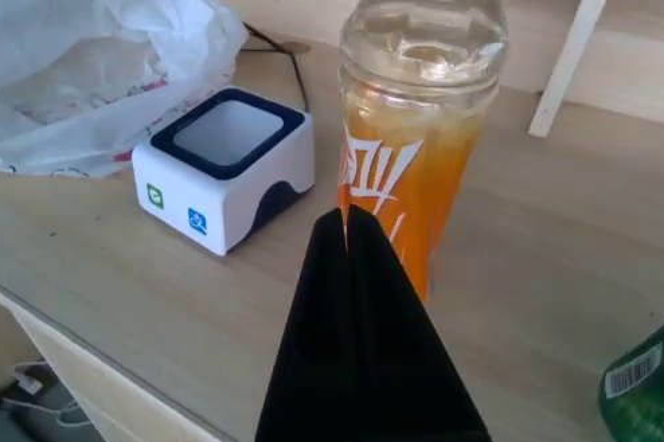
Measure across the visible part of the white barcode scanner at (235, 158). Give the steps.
Physical size ~ 13.0 cm
Edges: (158, 217), (299, 111)
Size in pixels = sqrt((299 - 158)**2 + (217 - 111)**2) = 176 px
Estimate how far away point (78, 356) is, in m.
0.271
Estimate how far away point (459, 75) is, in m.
0.166
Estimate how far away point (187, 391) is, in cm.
24.7
